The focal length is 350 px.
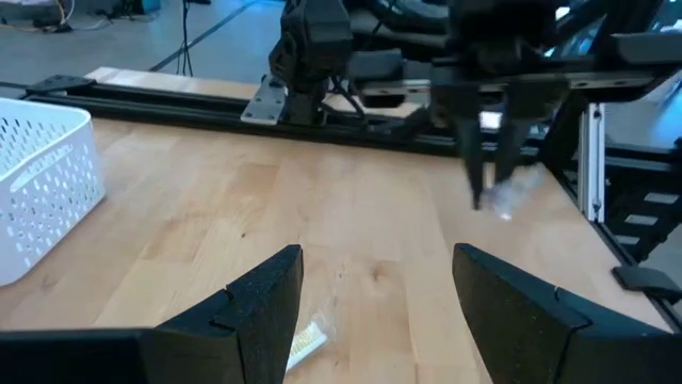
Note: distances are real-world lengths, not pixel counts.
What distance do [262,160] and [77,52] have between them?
341.7 cm

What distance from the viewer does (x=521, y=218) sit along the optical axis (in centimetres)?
39.5

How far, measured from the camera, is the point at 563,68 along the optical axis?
0.202 meters

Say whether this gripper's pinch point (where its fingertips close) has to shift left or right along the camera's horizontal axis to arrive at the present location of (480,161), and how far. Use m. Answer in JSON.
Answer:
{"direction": "right", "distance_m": 0.074}

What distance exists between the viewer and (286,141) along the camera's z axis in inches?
18.62

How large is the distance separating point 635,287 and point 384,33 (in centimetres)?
67.4

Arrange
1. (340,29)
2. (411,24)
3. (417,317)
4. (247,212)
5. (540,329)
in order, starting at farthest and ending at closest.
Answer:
(411,24), (340,29), (247,212), (417,317), (540,329)

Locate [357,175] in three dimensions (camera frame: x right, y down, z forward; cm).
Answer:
(1.7, -2.5, 42.8)

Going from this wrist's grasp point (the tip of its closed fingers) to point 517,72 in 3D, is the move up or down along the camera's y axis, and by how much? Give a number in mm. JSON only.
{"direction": "up", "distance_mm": 90}

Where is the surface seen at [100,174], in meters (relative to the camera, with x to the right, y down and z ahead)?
(-0.240, -0.021, 0.337)

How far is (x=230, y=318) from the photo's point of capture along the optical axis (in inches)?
2.44

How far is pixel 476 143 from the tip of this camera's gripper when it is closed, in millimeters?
135

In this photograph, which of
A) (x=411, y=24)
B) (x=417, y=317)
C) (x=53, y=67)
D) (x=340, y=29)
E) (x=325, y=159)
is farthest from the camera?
(x=53, y=67)

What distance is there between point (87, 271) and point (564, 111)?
1.812ft

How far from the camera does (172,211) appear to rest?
343mm

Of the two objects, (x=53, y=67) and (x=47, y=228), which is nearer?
(x=47, y=228)

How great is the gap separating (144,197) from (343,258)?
0.712 feet

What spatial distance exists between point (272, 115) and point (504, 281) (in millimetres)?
441

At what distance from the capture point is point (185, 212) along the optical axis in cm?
34.3

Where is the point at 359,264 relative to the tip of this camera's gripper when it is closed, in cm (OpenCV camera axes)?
(0.4, 4.3, 20.6)

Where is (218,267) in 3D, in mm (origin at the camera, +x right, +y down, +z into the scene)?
(-107, 62, 296)

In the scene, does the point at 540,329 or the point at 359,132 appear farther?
the point at 359,132

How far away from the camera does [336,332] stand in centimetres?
26.0

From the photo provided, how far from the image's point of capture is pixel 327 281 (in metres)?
0.296

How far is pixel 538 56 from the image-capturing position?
0.199 m

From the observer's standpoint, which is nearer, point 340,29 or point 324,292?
point 324,292

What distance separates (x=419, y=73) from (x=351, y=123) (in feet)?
0.878
